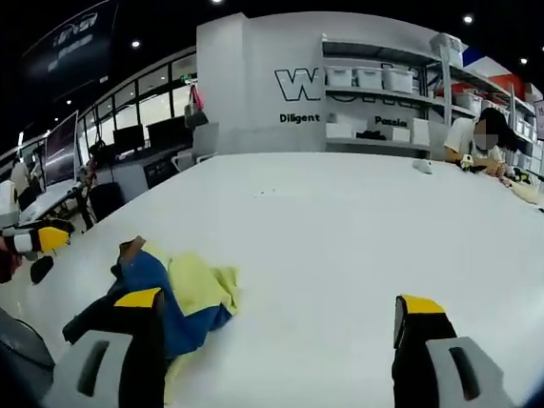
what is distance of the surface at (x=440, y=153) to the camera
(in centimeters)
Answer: roughly 110.9 cm
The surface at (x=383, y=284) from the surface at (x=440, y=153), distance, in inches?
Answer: roughly 60.4 in
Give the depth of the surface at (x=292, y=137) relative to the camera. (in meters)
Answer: roughly 1.153 m
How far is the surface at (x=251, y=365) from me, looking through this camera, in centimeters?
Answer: roughly 14.5 cm
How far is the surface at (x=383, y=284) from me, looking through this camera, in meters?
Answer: roughly 0.221 m
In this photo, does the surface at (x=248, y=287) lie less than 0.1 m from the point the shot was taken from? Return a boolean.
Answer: false
